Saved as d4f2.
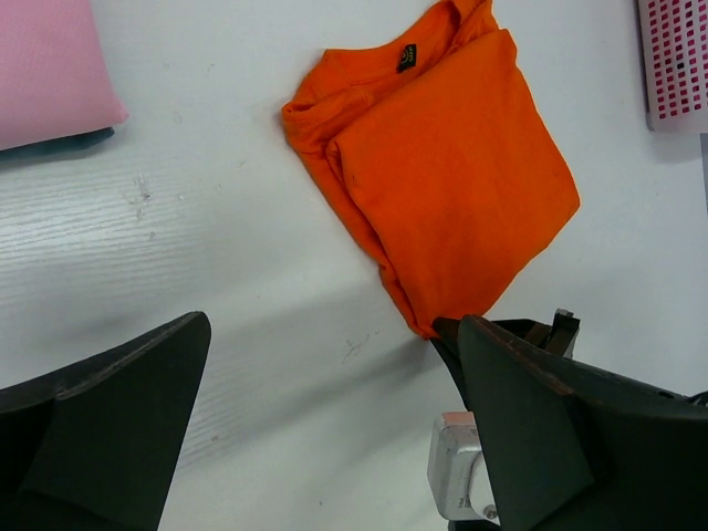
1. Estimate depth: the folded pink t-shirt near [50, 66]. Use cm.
About 16.2cm
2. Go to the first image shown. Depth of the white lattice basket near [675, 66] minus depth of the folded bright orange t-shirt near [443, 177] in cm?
About 18.6cm
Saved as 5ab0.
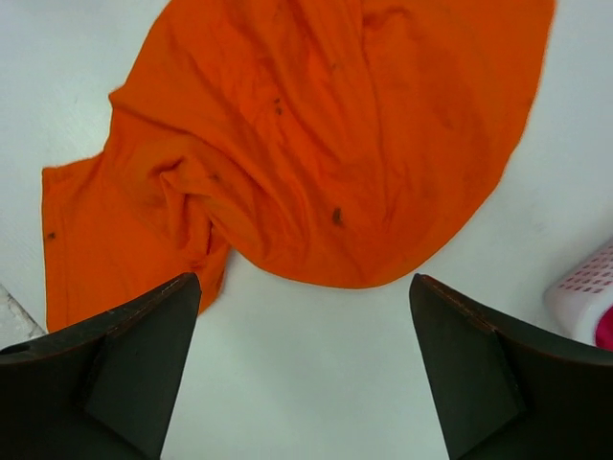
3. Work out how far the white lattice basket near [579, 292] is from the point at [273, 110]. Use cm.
About 31.8cm
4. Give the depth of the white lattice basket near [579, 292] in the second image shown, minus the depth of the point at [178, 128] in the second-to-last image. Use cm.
8.3cm
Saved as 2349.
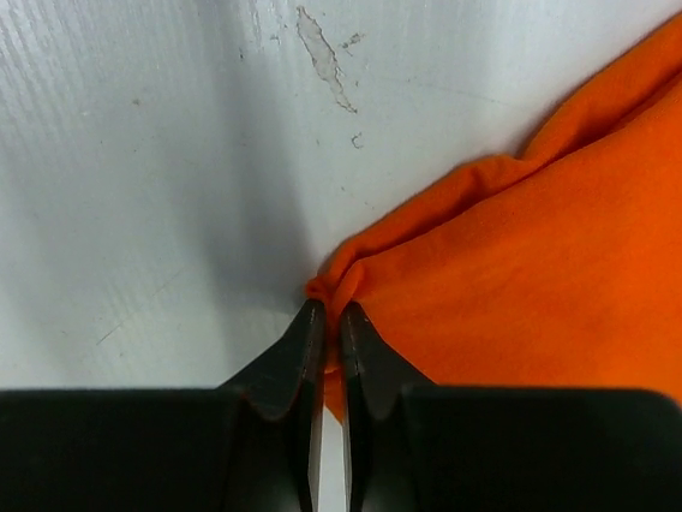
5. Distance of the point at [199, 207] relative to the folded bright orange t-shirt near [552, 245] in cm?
About 10.7cm
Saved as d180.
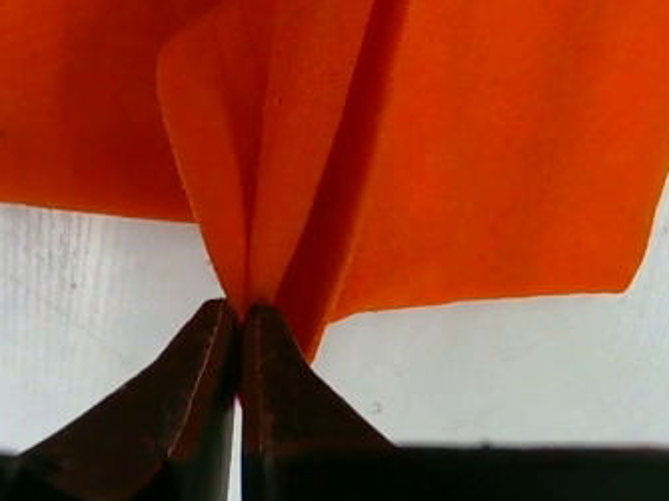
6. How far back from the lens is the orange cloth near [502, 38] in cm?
About 20.9cm
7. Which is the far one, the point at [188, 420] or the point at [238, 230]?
The point at [238, 230]
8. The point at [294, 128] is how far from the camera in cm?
About 15.7cm
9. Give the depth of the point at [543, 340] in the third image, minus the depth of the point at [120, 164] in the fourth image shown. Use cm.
-3.8cm
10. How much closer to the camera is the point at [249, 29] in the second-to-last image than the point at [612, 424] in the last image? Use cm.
18.4cm
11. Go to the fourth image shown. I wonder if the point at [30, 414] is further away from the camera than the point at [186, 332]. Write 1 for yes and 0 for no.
1
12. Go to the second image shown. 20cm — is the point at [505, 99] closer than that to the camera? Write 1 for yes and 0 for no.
0
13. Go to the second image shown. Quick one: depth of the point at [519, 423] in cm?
About 7.2cm
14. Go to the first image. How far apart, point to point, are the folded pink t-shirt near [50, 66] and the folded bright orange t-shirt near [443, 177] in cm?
About 24.8cm
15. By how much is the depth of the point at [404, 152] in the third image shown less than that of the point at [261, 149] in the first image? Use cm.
13.6cm
